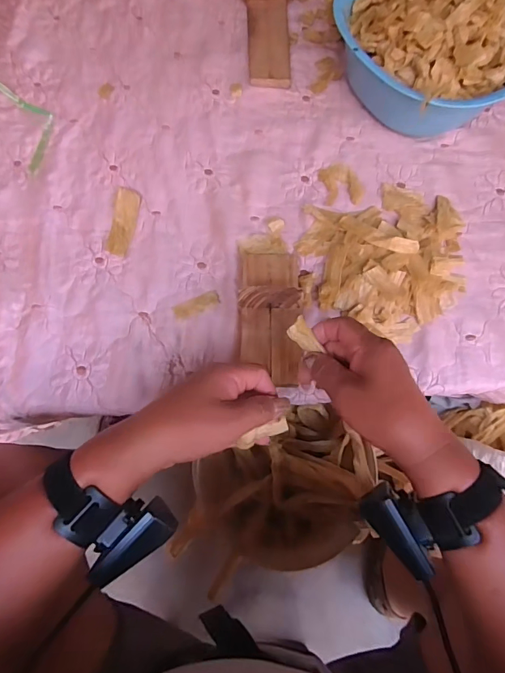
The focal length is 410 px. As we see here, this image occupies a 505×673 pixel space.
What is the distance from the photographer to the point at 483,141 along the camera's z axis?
1.868 ft

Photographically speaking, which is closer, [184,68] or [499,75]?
[499,75]

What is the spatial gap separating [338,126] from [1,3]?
0.572 meters

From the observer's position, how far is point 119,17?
2.079 feet

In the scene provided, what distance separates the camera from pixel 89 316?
0.502 m

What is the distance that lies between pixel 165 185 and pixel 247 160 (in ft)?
0.392

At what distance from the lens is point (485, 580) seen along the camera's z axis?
281 millimetres

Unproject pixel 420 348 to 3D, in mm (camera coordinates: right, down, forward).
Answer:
(202, 13, 490)

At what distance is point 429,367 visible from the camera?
483 mm

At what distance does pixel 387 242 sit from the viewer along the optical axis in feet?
1.621

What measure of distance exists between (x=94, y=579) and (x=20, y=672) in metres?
0.087

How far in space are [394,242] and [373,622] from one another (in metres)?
0.641

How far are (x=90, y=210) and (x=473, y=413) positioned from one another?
2.497 feet

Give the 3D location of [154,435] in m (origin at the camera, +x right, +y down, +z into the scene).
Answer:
(-0.074, 0.075, 0.316)

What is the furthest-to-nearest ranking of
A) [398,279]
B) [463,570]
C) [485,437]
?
[485,437] > [398,279] > [463,570]

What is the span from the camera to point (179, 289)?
20.20 inches

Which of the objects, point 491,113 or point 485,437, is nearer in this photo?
point 491,113

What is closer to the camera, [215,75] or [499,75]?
[499,75]

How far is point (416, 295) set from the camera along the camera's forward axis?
19.57 inches

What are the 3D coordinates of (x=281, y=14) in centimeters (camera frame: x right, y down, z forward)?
(4.4, -49.7, 61.1)

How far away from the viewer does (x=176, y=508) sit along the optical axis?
0.782 meters

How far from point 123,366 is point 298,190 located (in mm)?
324

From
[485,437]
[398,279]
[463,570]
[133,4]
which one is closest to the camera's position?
[463,570]
